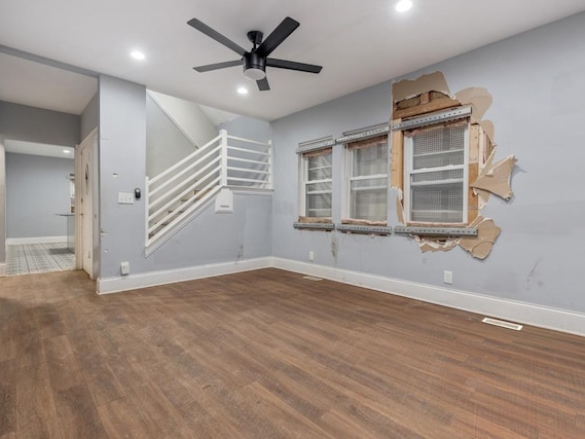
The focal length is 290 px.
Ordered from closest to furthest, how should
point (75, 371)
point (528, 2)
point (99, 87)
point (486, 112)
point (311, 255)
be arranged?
point (75, 371) < point (528, 2) < point (486, 112) < point (99, 87) < point (311, 255)

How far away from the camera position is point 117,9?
244 centimetres

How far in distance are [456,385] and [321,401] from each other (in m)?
0.82

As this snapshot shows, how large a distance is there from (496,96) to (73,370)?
408cm

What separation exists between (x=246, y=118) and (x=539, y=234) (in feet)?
17.1

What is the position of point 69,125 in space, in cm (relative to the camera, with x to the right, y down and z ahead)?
(-375, -158, 506)

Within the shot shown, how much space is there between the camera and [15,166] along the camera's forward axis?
8.70 m

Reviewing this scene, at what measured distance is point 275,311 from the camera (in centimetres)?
302

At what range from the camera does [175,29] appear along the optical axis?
8.84ft

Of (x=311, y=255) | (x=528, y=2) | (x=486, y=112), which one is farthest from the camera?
(x=311, y=255)

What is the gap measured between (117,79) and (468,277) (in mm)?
4671

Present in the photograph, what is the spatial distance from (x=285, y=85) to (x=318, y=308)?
9.19ft

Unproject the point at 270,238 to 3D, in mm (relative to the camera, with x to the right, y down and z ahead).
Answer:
(-388, 340, 5388)

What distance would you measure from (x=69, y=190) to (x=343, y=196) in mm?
9371

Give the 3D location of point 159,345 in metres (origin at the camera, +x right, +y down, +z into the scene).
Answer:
(-1.00, 0.96, 2.25)

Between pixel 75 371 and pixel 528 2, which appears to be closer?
pixel 75 371

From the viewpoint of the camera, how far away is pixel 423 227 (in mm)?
3310

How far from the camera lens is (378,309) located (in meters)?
3.02

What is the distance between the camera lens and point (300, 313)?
2.96 m

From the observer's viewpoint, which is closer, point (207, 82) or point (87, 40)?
point (87, 40)

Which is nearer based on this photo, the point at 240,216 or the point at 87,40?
the point at 87,40

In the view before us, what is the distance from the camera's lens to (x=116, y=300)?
3.40 meters

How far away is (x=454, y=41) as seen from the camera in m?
2.78
